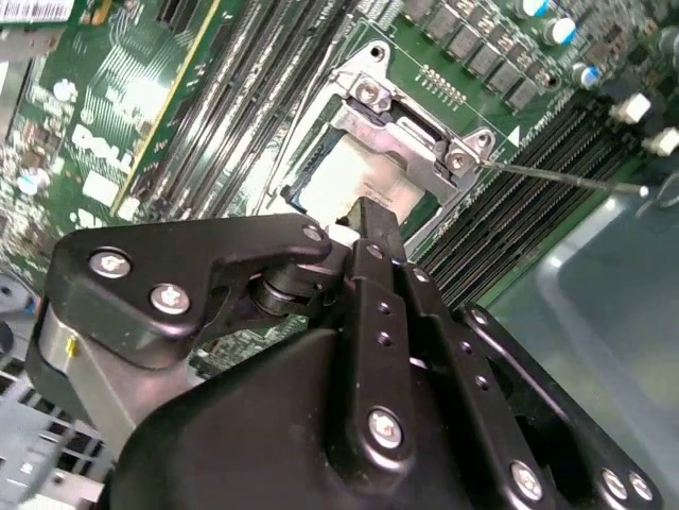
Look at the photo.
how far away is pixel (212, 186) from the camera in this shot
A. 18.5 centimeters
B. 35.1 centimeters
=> A
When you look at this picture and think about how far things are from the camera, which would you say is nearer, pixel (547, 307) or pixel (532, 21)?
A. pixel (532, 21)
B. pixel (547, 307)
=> A
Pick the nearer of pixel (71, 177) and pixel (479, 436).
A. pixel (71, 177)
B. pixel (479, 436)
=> B
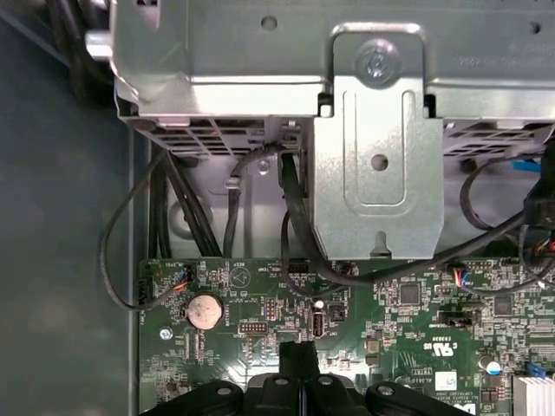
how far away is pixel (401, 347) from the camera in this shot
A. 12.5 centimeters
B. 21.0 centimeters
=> B
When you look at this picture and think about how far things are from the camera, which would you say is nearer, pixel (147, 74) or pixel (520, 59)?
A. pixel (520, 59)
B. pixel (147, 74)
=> B
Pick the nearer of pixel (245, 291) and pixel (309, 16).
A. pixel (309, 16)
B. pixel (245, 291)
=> A
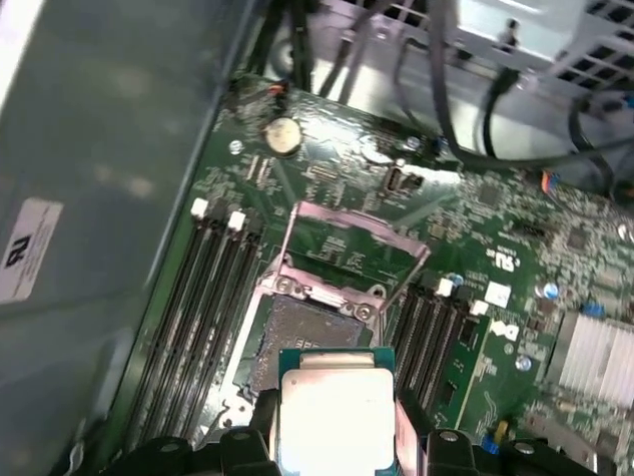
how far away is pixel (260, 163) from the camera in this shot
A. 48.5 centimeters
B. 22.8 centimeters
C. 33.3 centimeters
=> B
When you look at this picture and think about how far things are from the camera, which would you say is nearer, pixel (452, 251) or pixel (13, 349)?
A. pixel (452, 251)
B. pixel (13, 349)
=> B
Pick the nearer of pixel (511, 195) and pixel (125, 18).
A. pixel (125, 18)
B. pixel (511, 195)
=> A
